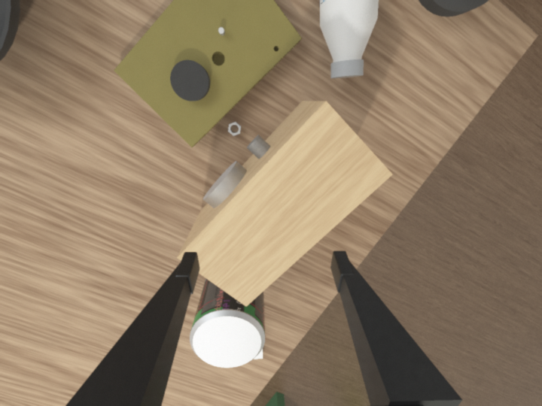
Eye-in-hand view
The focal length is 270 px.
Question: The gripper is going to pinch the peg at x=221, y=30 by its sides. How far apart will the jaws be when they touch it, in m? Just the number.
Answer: 0.005

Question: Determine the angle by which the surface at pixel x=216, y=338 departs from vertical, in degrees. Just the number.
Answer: 90

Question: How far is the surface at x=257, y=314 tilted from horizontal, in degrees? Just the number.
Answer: 90

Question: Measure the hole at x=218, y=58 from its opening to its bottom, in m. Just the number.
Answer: 0.010

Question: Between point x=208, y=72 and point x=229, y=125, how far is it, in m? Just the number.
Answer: 0.054

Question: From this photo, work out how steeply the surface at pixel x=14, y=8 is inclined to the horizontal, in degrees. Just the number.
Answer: 69

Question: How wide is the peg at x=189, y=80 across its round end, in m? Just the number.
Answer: 0.036

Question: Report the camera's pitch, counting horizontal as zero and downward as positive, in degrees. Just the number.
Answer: 69

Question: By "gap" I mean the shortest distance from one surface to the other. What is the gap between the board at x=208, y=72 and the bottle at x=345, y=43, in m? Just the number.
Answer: 0.018

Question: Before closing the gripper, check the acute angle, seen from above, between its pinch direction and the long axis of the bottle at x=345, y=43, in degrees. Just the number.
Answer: 86

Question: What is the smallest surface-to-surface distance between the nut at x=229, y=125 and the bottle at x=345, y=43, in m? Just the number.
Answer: 0.103

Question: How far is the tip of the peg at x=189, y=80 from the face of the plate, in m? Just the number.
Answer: 0.010

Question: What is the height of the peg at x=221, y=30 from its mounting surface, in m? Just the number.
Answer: 0.008

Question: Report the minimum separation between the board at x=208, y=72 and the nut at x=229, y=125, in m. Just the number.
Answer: 0.009

